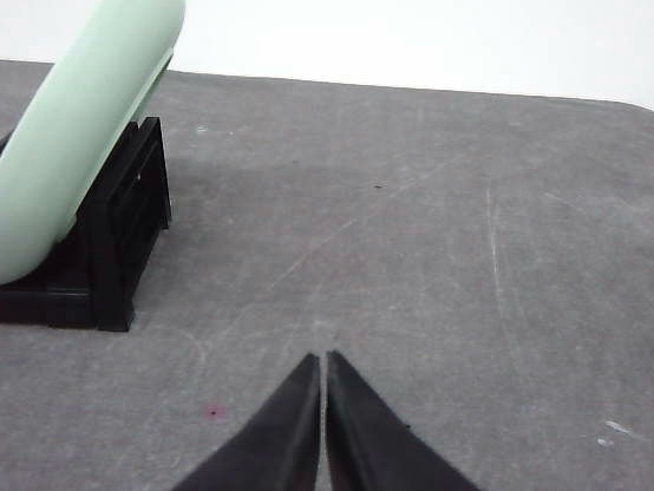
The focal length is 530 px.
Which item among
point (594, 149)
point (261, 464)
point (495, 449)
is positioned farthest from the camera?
point (594, 149)

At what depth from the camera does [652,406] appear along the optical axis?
27.4 centimetres

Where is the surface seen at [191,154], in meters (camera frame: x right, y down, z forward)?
(-0.123, -0.083, 0.484)

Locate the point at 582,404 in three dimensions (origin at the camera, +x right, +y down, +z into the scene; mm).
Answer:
(129, 80, 272)

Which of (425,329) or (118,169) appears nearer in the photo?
(118,169)

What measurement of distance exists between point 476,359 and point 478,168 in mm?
258

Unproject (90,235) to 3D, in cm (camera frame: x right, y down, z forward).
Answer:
(-11.4, -0.5, 25.6)

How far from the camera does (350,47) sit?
0.666 m

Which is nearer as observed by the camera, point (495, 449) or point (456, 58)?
point (495, 449)

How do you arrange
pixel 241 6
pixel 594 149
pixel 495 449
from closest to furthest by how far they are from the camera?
pixel 495 449 → pixel 594 149 → pixel 241 6

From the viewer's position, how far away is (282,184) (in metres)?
0.448

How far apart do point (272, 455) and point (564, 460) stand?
0.212 metres

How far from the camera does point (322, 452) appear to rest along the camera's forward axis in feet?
0.666

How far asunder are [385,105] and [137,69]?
1.459 feet

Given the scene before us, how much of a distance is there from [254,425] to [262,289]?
9.55 inches

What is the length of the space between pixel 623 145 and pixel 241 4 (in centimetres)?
46.4

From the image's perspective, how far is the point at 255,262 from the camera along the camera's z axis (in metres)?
0.352

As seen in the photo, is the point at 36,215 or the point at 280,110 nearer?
the point at 36,215

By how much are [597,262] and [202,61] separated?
522 mm

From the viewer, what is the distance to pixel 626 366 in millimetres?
297

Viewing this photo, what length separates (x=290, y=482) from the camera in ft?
0.241

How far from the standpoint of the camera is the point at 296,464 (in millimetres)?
78

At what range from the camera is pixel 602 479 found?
237 mm
